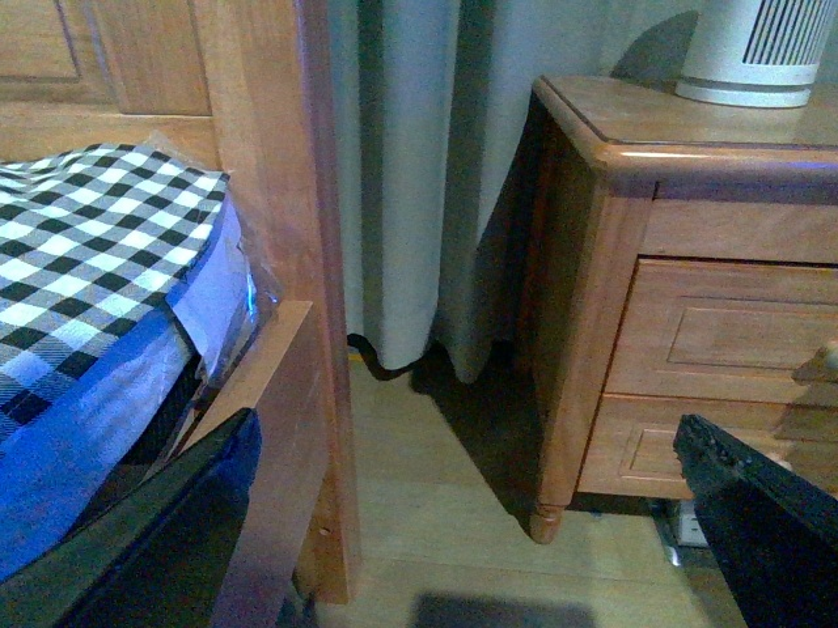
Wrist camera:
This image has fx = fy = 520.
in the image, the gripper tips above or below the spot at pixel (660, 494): above
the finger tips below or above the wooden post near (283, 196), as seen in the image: below
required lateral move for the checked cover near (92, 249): left
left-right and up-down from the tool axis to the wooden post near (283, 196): left by 9.5 cm and down by 2.8 cm
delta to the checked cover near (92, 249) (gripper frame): left by 16.1 cm, down by 2.2 cm and forward by 15.0 cm
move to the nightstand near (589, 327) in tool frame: right by 14.2 cm, down by 16.5 cm and forward by 31.7 cm
